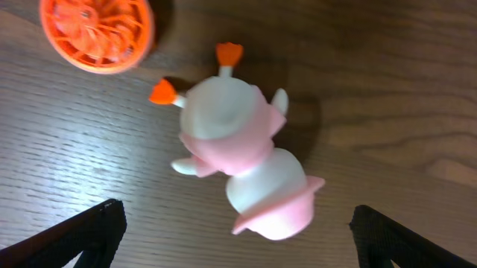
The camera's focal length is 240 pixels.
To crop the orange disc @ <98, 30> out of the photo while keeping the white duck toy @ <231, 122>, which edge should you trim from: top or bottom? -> Top.
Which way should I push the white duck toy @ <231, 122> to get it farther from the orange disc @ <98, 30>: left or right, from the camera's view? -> Right.
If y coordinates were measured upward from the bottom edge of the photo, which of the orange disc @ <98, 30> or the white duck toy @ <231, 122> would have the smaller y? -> The white duck toy.
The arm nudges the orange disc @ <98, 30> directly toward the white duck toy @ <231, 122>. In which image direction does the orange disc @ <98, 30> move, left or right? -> Right.
